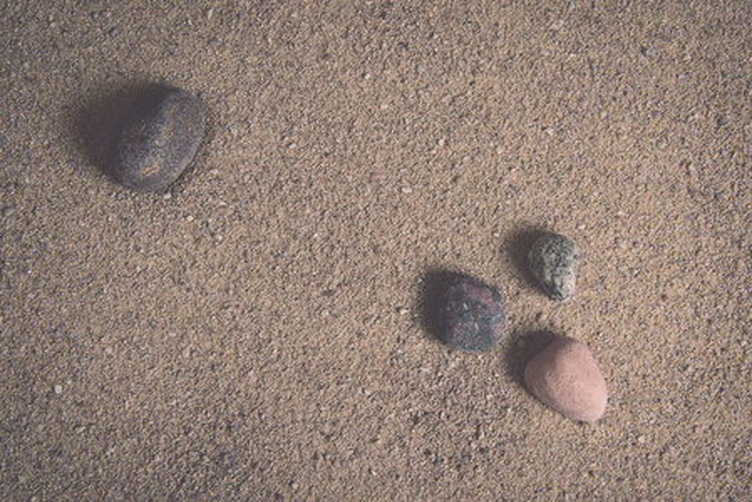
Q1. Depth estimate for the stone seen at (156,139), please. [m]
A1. Roughly 0.246 meters.

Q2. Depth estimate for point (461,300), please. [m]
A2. Roughly 0.248 meters.

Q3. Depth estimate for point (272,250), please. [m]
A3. Roughly 0.262 meters.

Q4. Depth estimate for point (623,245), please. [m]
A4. Roughly 0.262 meters.

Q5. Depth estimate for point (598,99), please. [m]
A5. Roughly 0.264 meters.

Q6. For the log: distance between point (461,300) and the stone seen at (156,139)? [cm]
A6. Roughly 13.5 centimeters.

